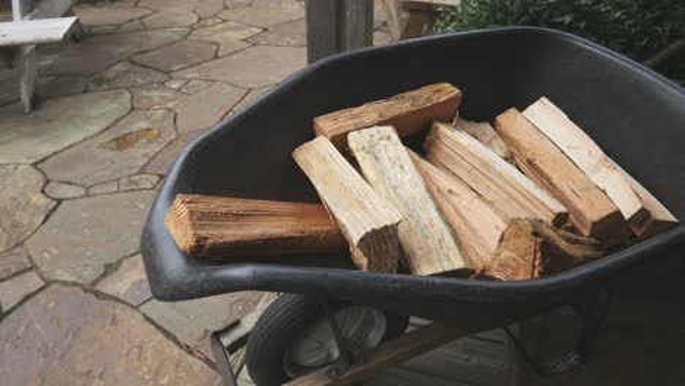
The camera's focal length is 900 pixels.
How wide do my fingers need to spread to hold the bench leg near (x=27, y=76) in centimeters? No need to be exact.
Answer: 7 cm
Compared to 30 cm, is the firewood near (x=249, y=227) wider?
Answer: Nope
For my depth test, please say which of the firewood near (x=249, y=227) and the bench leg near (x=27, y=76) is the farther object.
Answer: The bench leg
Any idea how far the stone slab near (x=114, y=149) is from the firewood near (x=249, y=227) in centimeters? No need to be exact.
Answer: 202 cm
